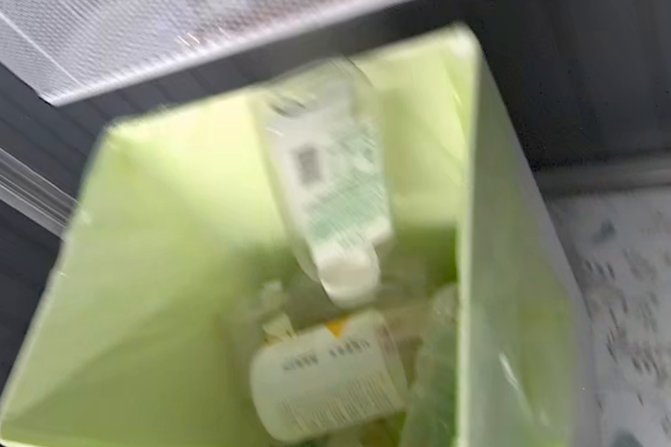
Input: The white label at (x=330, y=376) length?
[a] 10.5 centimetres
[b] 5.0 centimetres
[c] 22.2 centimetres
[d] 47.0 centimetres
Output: a
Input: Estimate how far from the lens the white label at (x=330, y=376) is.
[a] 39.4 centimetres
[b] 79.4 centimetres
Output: a
